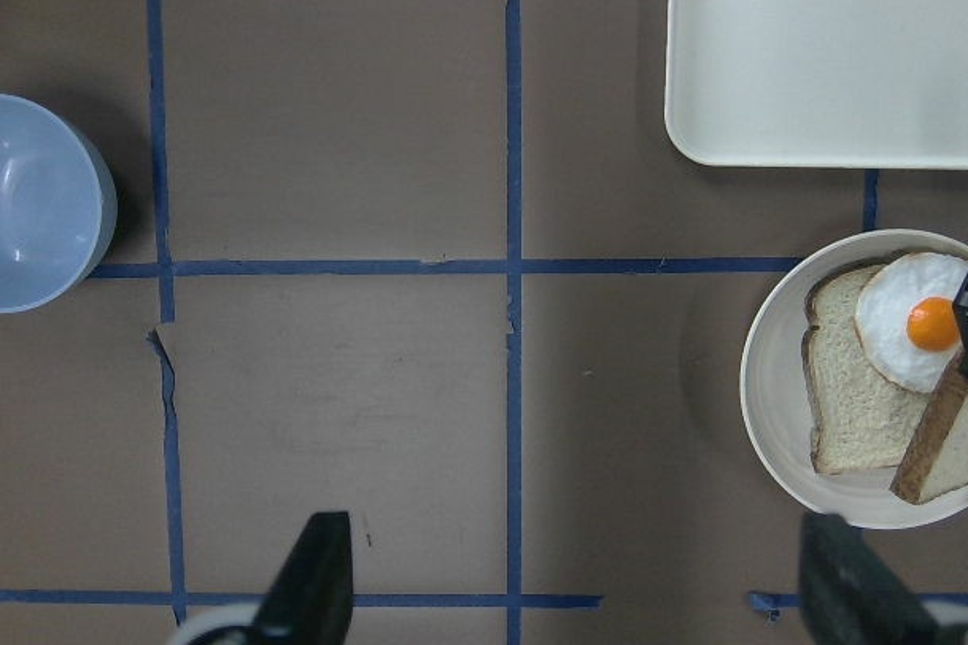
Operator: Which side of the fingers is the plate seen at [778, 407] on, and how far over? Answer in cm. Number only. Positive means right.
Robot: 16.4
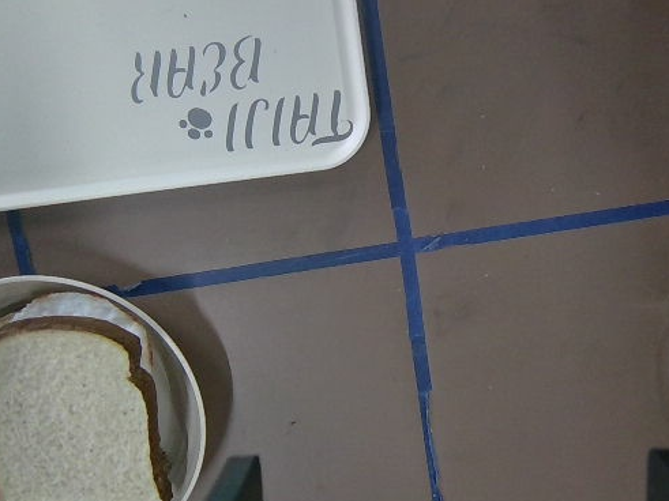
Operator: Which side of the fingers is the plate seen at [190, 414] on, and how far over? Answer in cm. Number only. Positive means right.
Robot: -15.4
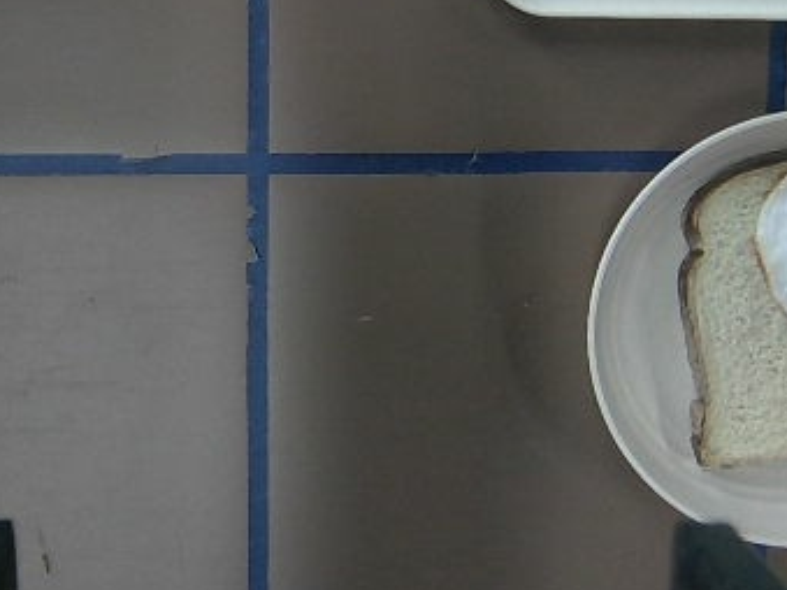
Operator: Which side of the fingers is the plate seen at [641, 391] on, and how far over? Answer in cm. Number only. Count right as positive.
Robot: 16.5
